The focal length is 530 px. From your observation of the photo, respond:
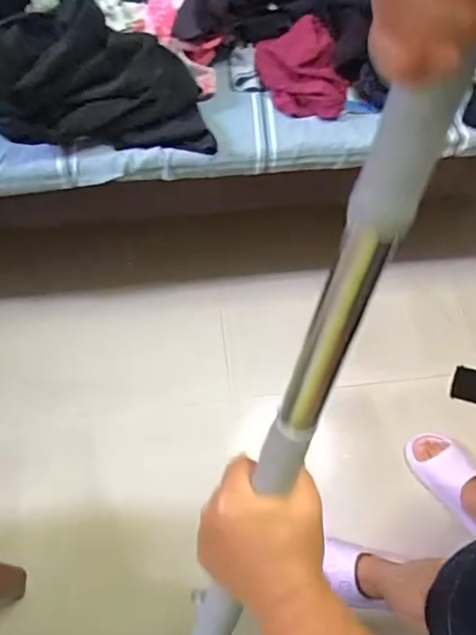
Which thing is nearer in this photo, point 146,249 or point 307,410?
point 307,410

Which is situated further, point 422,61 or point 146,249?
point 146,249

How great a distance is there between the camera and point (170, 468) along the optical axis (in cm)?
120.2

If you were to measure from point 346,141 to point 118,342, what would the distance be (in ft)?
2.30

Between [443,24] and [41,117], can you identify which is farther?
[41,117]

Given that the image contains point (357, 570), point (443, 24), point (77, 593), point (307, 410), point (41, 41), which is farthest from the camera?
point (77, 593)

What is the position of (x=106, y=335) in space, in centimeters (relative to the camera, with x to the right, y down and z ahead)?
(-31.4, 4.3, 125.6)

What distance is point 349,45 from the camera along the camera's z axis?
0.88 m

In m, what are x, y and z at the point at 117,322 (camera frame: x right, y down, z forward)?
(-0.291, 0.011, 1.264)

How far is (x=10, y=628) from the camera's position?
3.318ft

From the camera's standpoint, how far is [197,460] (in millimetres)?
1220

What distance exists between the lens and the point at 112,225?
107.3 cm

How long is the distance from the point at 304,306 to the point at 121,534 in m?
0.67

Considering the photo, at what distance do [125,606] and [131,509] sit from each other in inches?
7.46

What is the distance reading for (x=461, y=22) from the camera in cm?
17.8

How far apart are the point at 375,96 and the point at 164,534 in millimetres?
966

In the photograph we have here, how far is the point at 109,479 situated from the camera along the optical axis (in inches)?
45.69

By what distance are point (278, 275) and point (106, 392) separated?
0.49 meters

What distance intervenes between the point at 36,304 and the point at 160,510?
1.790 ft

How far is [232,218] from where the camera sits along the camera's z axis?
1056 mm

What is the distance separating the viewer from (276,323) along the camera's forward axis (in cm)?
131.4

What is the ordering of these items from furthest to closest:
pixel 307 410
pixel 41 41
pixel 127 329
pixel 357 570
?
pixel 127 329
pixel 357 570
pixel 41 41
pixel 307 410

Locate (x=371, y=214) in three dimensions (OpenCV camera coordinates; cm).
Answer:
(5.8, -4.5, 23.0)
